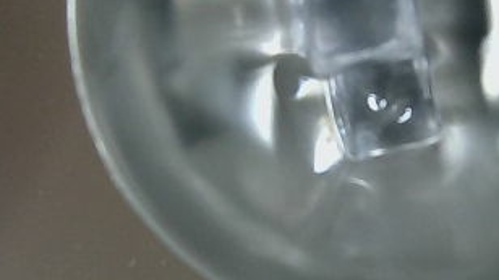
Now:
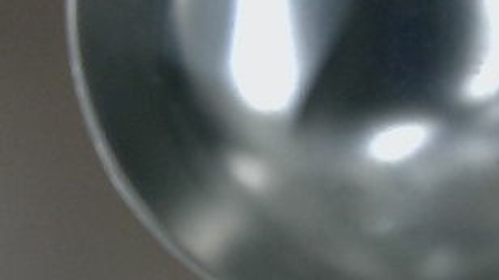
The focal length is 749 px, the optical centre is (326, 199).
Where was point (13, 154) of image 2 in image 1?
out of view
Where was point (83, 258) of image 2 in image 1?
out of view
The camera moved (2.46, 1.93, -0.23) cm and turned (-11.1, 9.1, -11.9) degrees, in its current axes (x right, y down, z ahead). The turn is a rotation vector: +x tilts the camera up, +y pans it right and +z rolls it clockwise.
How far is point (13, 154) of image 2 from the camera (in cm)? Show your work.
Same point in image 1: out of view, so can't triangulate
Estimated depth ≈ 36.5 cm
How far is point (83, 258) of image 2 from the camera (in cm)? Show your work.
Same point in image 1: out of view, so can't triangulate
Estimated depth ≈ 41.6 cm
